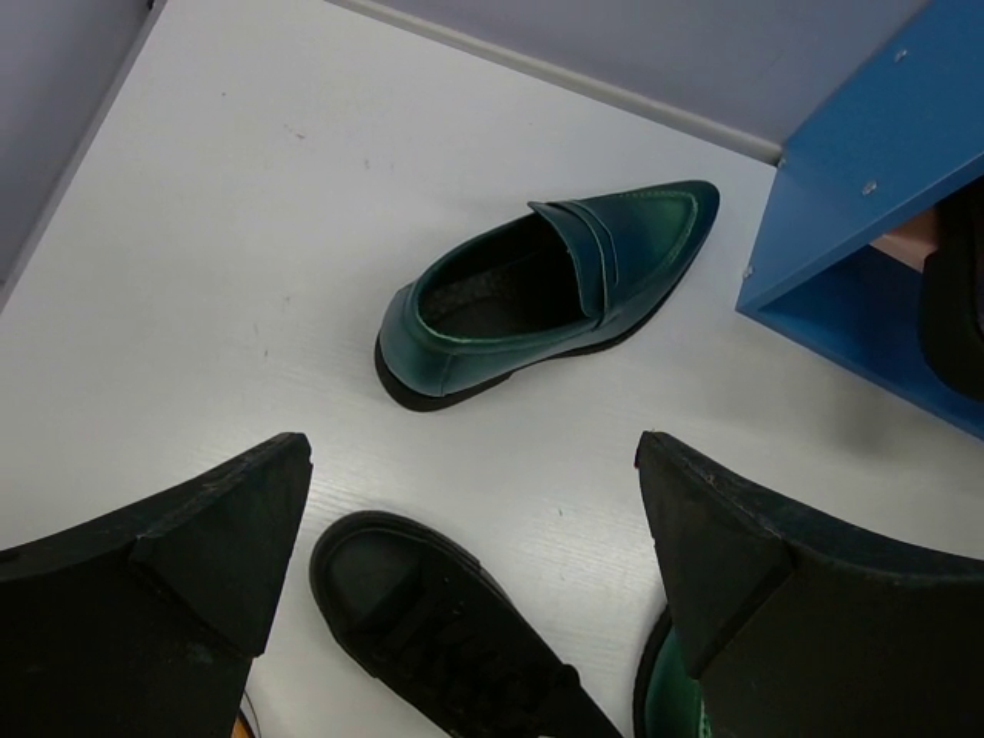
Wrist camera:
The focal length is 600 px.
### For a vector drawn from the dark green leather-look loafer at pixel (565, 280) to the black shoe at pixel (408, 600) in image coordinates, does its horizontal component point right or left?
Left

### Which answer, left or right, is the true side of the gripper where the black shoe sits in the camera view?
Left

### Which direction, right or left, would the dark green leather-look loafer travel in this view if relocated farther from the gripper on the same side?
Right

